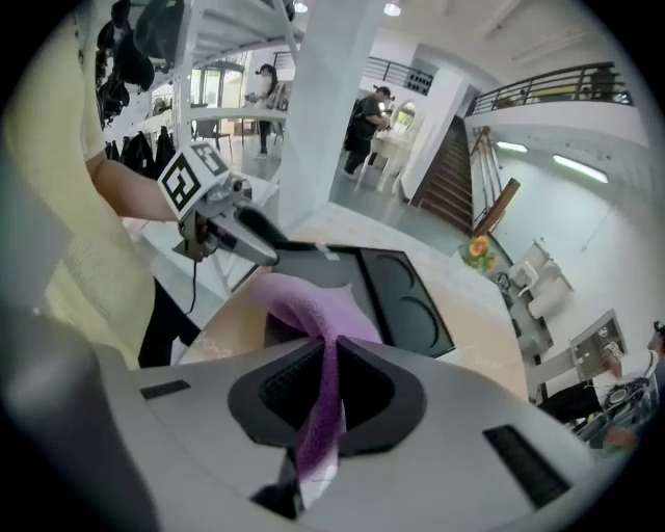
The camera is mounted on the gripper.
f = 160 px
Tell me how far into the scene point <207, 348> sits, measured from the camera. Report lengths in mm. 172
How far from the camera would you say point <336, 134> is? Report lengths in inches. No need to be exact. 24
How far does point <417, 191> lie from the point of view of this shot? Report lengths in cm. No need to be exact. 216
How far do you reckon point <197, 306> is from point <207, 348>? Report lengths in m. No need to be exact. 0.94
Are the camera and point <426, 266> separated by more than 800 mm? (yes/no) No
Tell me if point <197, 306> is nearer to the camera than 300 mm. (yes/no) No
